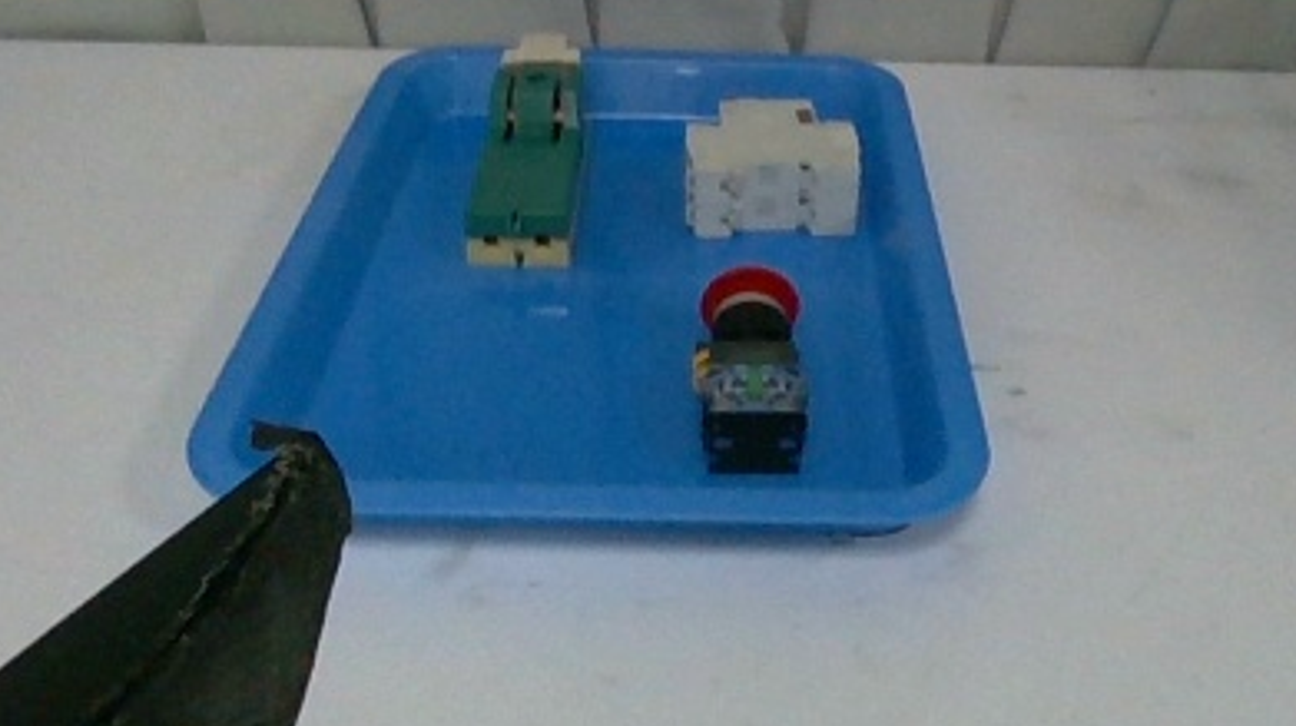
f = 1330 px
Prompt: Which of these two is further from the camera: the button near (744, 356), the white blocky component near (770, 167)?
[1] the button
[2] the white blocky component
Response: 2

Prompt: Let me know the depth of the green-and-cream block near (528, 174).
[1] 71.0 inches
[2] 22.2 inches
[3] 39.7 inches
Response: 2

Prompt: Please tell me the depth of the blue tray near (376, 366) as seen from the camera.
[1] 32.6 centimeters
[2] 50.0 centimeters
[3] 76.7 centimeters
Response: 2

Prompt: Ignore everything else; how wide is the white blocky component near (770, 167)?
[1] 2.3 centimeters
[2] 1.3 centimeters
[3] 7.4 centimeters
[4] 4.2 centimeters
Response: 3

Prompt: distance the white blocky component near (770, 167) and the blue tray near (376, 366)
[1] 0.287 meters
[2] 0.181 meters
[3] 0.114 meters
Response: 2

